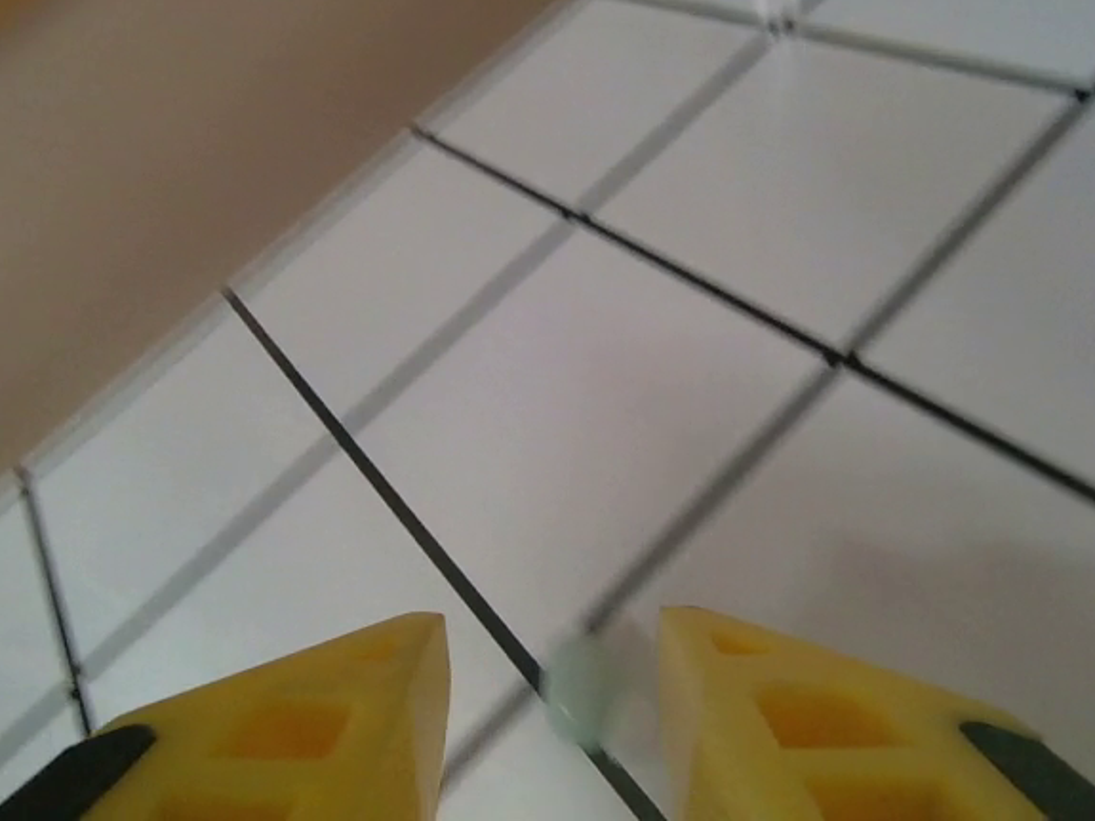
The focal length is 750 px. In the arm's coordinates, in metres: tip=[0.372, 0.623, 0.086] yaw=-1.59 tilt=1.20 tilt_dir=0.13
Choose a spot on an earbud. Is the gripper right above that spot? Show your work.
Earbud: at (585, 688)
Spot straight below the gripper: (683, 768)
Gap right in the picture ≈ -0.018 m
Gap up in the picture ≈ 0.017 m
Picture right, in the arm's axes = (cos(yaw), sin(yaw)) = (cos(-1.59), sin(-1.59)) = (-0.019, -1.000)
Picture up, in the arm's axes = (-sin(yaw), cos(yaw)) = (1.000, -0.019)
Move = gap right × picture right + gap up × picture up = -0.018 × (-0.019, -1.000) + 0.017 × (1.000, -0.019) = (0.017, 0.018) m
Goal = tip + move = (0.372, 0.623) + (0.017, 0.018) = (0.389, 0.641) m
Distance to move = √(0.017² + 0.018²) = 0.025 m
Lined up (within 0.02 m)? 0.025 ≥ 0.02, so no
